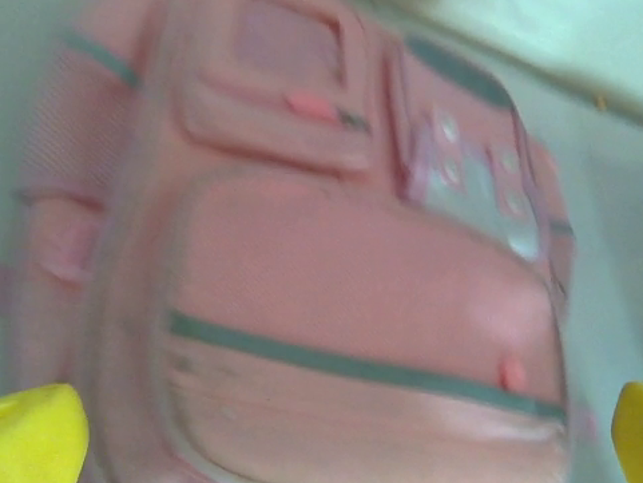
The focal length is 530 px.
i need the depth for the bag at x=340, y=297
9.6 inches
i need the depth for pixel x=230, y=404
7.9 inches
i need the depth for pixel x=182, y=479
8.1 inches
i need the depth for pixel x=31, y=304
10.1 inches
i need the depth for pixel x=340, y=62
13.1 inches
